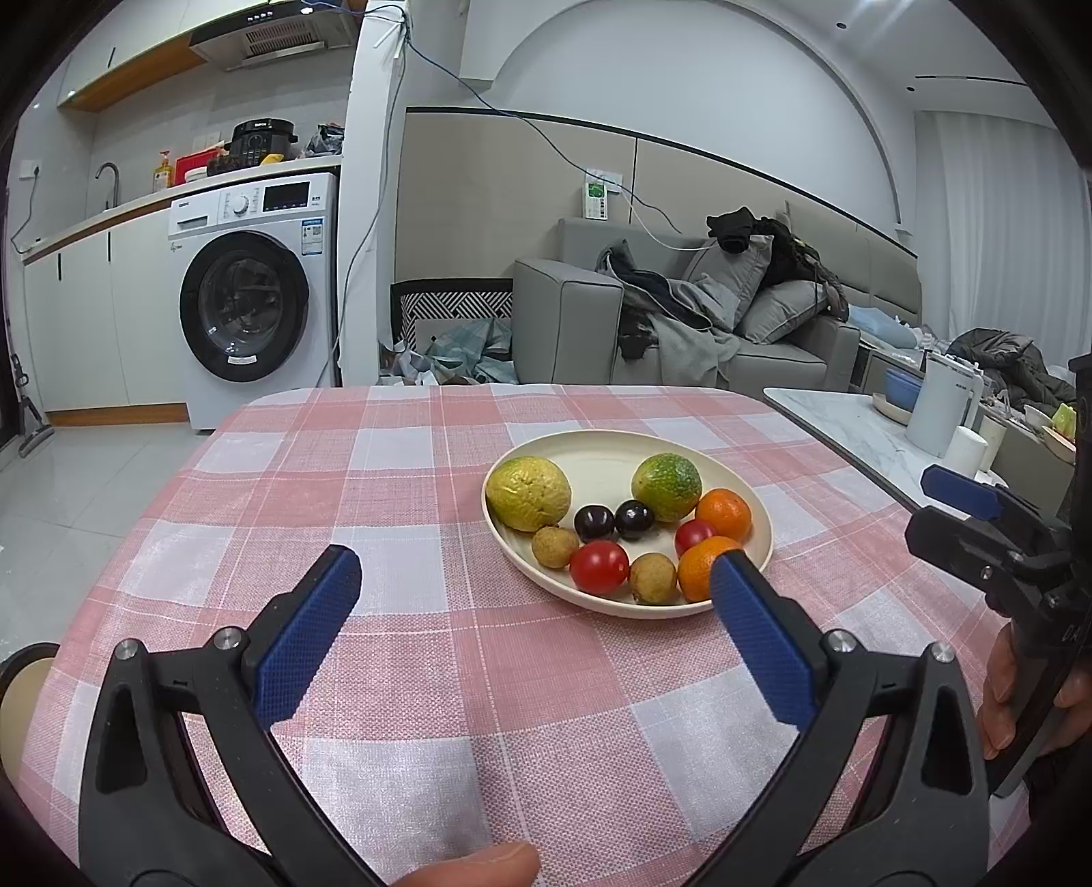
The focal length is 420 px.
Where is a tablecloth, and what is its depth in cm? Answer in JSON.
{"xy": [410, 492], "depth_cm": 29.8}
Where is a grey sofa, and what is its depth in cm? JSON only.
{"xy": [776, 368], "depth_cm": 129.8}
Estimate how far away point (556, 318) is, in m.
1.114
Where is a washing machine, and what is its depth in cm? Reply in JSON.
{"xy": [253, 301], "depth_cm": 117.3}
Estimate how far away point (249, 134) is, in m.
0.992
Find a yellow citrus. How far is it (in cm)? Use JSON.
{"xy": [527, 493], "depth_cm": 23.9}
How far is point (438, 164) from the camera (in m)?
1.462
